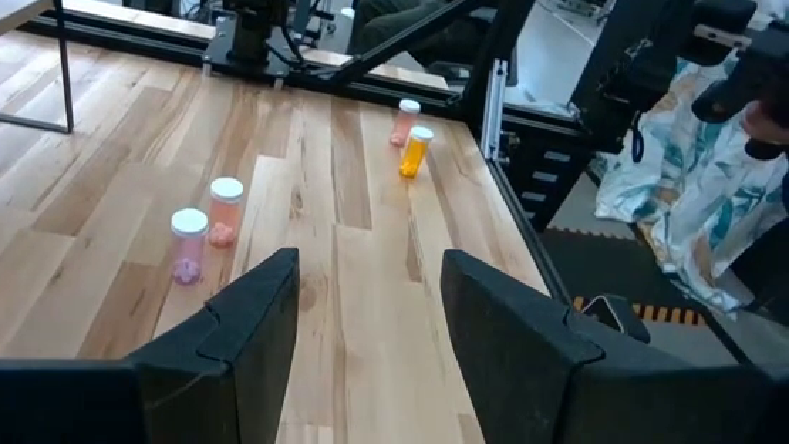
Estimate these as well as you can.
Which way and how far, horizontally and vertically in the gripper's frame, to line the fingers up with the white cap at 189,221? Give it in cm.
Left by 12.1 cm, down by 8.2 cm.
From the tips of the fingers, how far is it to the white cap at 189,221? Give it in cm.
26.2 cm.
